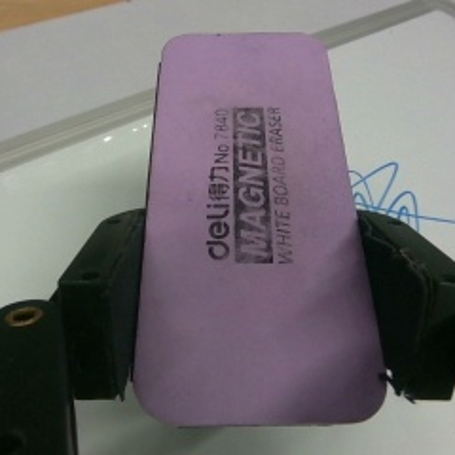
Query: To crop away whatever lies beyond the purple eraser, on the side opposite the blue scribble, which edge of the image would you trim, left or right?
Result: left
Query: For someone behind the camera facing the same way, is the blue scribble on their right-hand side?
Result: yes
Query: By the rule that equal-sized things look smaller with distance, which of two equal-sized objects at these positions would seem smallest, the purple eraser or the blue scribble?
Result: the blue scribble
